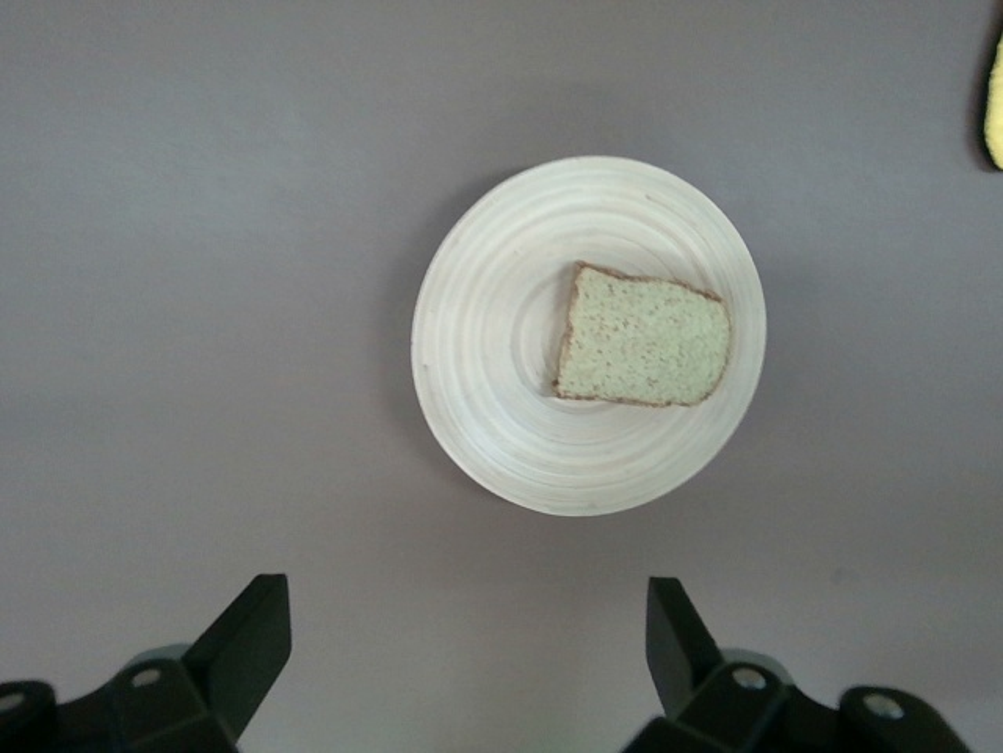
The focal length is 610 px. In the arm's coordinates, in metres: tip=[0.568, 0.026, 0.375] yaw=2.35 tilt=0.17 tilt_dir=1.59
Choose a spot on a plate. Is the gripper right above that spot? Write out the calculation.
Plate: pixel (486, 345)
Where the gripper would land: (440, 373)
Error right in the image ≈ 0.040 m
Error up in the image ≈ 0.019 m
Image right, in the arm's axes = (cos(yaw), sin(yaw)) = (cos(2.35), sin(2.35)) = (-0.703, 0.711)
Image up, in the arm's axes = (-sin(yaw), cos(yaw)) = (-0.711, -0.703)
Move = error right × image right + error up × image up = 0.040 × (-0.703, 0.711) + 0.019 × (-0.711, -0.703) = (-0.042, 0.015) m
Goal = tip + move = (0.568, 0.026) + (-0.042, 0.015) = (0.526, 0.041) m
Length of the move = √((-0.042)² + 0.015²) = 0.045 m
Lined up (within 0.02 m)? 0.045 ≥ 0.02, so no
